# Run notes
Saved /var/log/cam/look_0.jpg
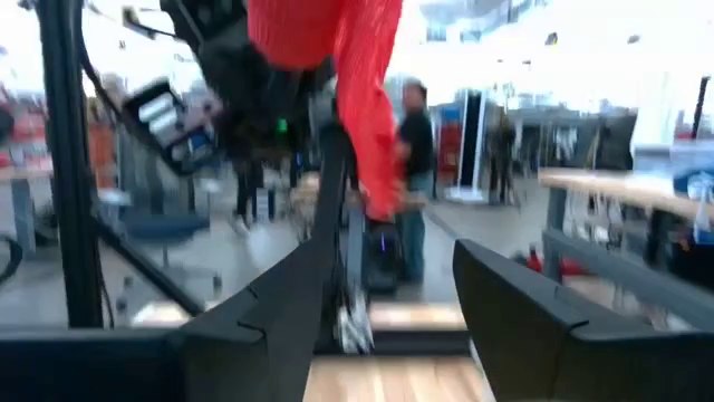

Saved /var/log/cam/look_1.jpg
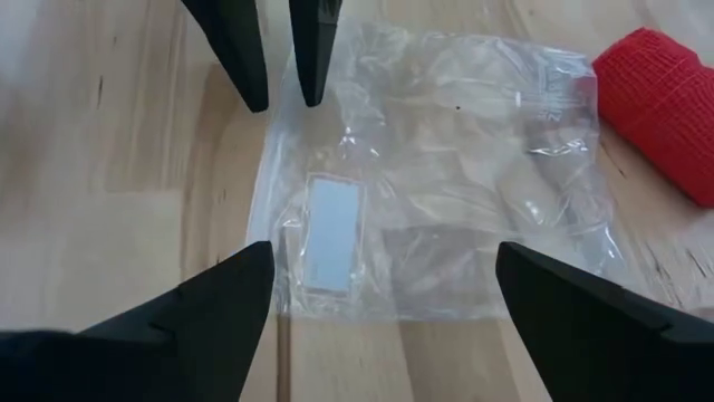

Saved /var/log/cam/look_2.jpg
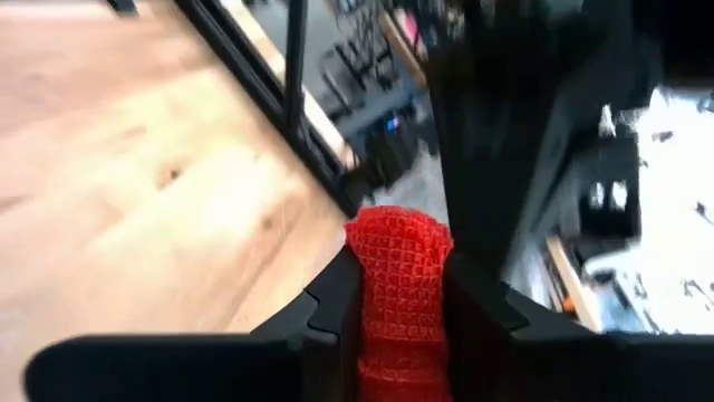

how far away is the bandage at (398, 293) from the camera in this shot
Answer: 9 cm
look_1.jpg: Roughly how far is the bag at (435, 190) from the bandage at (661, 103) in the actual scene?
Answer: 13 cm
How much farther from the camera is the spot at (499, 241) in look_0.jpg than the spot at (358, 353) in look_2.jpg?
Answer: 409 cm
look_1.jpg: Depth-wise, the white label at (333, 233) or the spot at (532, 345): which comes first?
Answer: the spot at (532, 345)
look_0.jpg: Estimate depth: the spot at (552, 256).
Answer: 188 cm
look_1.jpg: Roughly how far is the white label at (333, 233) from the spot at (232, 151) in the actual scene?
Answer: 6 cm
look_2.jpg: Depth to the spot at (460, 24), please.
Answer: 12 cm
